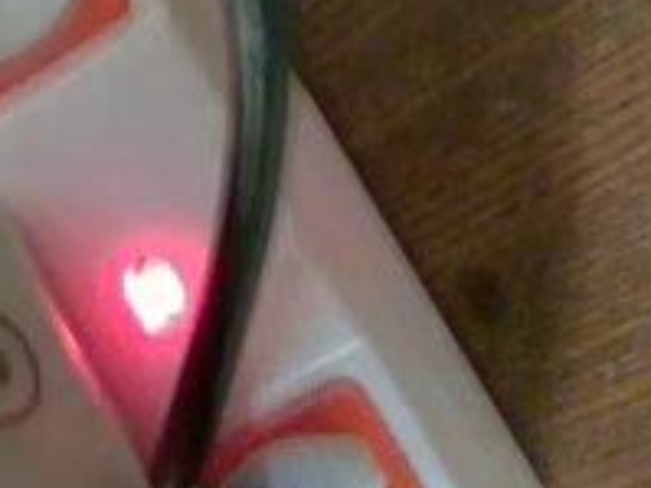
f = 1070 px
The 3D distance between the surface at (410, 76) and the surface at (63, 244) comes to 3.9 cm.
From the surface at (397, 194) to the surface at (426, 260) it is 0.8 cm.
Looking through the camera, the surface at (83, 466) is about 8.4 cm away.
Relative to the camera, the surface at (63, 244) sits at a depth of 9.8 cm.
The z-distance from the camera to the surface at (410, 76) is 11.0 cm.
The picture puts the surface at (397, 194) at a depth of 11.4 cm.
